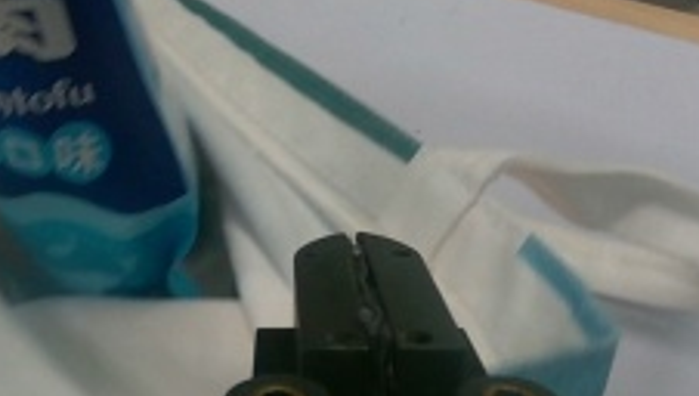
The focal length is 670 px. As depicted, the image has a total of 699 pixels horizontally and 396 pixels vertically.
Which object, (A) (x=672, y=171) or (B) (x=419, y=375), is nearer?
(B) (x=419, y=375)

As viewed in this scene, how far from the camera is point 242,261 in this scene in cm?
20.7

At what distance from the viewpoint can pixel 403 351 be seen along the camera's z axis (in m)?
0.08

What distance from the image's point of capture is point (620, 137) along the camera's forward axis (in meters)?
0.31

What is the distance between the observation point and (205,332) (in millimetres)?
196

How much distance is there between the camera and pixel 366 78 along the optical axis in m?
0.35

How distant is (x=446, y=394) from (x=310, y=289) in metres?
0.02

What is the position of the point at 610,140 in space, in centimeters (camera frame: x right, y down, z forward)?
(11.4, -2.4, 30.7)

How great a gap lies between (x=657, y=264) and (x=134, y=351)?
16.5 cm

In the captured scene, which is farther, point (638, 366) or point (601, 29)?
point (601, 29)

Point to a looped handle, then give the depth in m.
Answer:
[629, 233], 0.225 m

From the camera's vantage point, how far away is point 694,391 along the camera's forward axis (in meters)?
0.22

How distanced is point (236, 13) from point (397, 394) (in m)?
0.37

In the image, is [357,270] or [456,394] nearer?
[456,394]

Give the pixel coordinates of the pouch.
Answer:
[29, 81]

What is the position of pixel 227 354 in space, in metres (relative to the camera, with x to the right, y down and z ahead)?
(-0.036, 0.046, 0.195)

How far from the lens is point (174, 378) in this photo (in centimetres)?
19.2

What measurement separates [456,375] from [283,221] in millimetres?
136

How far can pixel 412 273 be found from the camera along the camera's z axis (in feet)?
0.32
